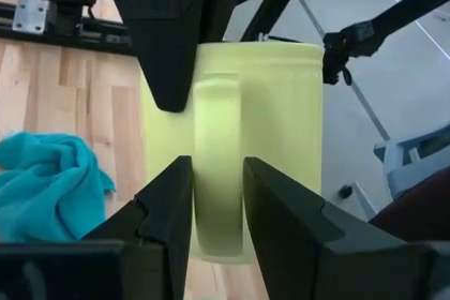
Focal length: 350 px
Measured along its longest side, the handle @ <216, 160> is about five centimetres.
As the crow flies, the yellow mug @ <252, 114> to the handle @ <216, 160> is three centimetres.
The range from the camera to the yellow mug @ <252, 114> is twelve centimetres.
Between the teal cloth @ <45, 201> and the handle @ <216, 160>, the one more in the foreground is the handle.
